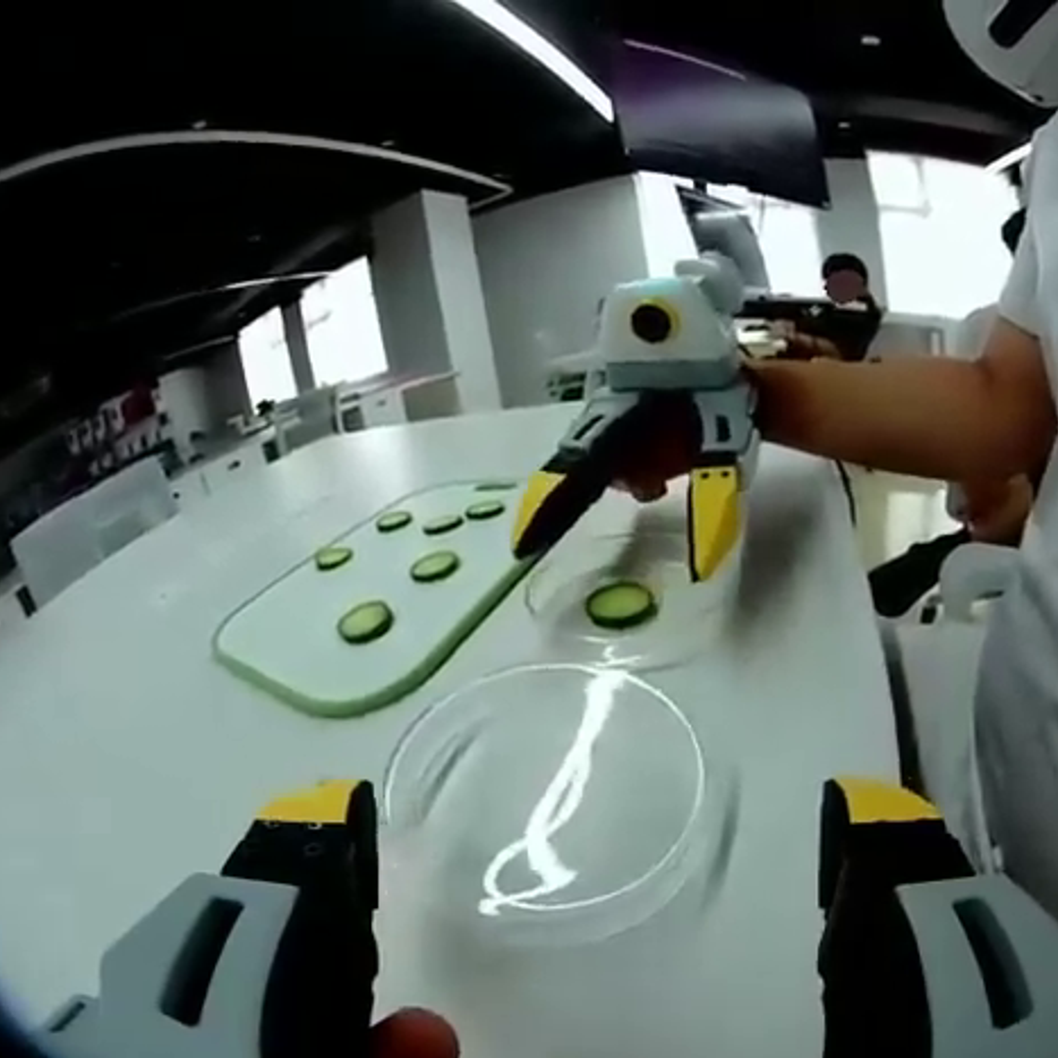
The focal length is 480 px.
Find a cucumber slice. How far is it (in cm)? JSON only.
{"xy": [619, 606], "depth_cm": 22.3}
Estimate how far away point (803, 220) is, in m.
3.321
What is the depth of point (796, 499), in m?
0.326
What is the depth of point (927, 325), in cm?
326.0
